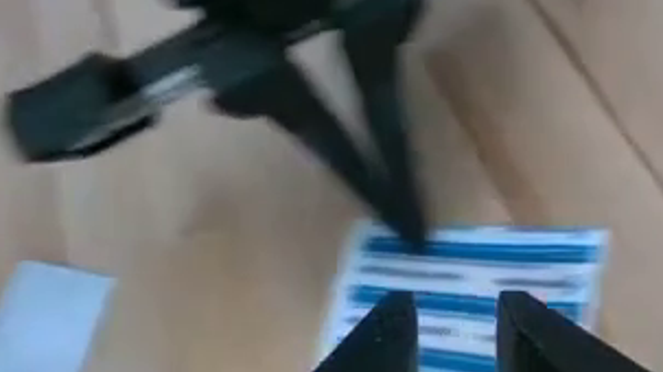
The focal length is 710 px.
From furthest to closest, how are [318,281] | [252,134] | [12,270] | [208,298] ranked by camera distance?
[12,270]
[252,134]
[208,298]
[318,281]

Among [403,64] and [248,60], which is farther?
[403,64]

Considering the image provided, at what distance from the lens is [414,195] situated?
9.41 inches

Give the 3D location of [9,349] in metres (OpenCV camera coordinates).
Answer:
(-0.136, 0.070, 0.316)

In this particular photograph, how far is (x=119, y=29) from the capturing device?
1.246ft

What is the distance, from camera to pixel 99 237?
318mm

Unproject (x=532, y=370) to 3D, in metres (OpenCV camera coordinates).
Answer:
(0.026, 0.024, 0.089)

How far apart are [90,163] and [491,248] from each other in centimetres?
20.3

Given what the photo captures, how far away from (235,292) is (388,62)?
0.336 ft

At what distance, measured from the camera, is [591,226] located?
20.9 cm

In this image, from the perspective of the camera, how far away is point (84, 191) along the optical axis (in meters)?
0.336

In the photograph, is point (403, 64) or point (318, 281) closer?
point (318, 281)

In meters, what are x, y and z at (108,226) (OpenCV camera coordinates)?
(-0.095, 0.018, 0.318)

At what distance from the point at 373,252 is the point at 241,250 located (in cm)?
5.7

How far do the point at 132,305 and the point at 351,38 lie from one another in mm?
142

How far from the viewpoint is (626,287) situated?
19.6 cm

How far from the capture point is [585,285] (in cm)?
20.3

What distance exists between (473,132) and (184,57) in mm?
98

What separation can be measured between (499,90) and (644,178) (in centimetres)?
6.1

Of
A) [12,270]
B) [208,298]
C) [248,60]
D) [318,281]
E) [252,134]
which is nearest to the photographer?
[248,60]

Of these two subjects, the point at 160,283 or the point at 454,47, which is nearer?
the point at 454,47

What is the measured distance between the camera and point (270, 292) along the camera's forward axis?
0.851 feet

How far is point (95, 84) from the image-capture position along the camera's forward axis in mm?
231
